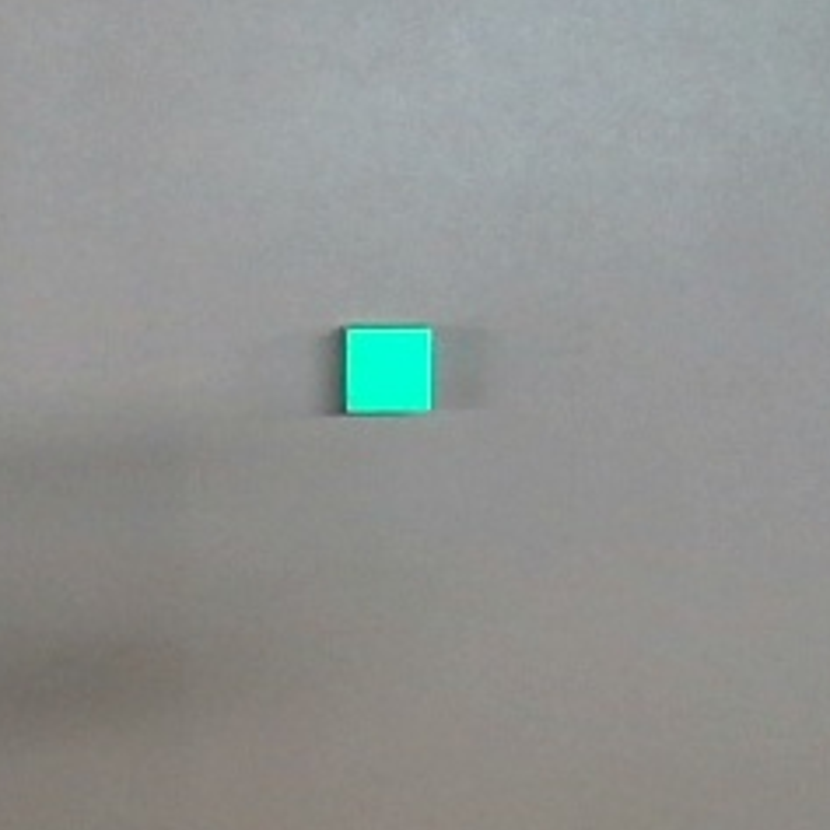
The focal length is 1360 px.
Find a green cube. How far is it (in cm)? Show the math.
Location: (386, 362)
Endpoints: (344, 371), (432, 371)
Span in the image = 432 - 344 = 88 px
True span: about 3.6 cm
Depth = focal length * true span / span in the image = 1360 * 3.6 / 88 = 55.6 cm
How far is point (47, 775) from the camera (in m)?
0.637
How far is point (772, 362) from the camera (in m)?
0.586
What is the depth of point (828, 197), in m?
0.570
